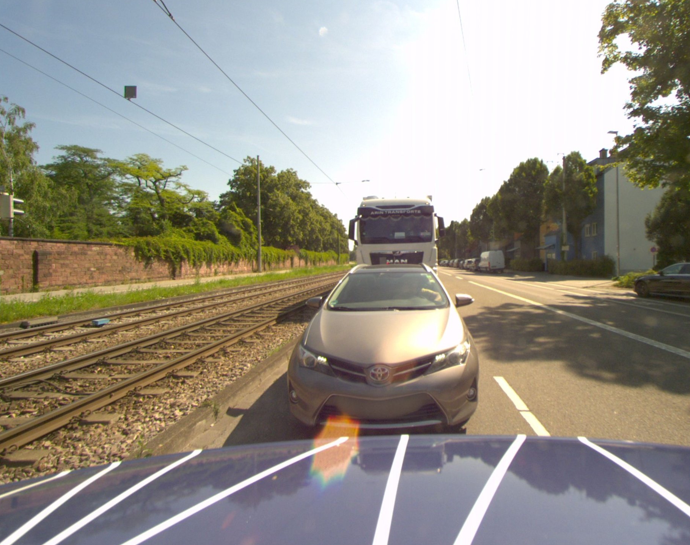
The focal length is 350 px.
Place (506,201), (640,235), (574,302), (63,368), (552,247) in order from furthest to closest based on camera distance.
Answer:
(506,201), (552,247), (640,235), (574,302), (63,368)

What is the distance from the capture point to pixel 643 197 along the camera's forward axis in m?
26.3

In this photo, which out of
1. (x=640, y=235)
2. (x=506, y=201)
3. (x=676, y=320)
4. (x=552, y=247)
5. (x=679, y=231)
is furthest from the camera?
(x=506, y=201)

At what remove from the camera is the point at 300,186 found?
6584cm

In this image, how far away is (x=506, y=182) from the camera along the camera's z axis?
38882 millimetres

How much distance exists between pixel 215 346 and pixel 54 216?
32.6 metres

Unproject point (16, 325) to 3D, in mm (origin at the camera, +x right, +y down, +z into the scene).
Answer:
(-7216, 1181, 9314)

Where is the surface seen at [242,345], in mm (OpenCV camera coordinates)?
(-1901, 1413, 7255)

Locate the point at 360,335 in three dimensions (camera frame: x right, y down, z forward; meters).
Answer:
(0.18, 0.61, 3.37)

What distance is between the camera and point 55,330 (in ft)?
31.9

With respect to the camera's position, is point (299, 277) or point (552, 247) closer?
point (299, 277)

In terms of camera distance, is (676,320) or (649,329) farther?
(676,320)

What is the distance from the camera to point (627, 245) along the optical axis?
26731mm

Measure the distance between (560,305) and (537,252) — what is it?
37340 mm

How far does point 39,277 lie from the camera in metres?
15.9

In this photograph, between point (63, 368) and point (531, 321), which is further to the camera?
point (531, 321)

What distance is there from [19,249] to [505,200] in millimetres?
40272

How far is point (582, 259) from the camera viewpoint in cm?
2725

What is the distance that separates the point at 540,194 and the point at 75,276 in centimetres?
3896

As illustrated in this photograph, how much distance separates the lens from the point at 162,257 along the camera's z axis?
72.5 ft

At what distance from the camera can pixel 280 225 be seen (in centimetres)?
5071

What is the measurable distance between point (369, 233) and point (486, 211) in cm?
5237

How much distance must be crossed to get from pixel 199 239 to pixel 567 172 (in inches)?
1232
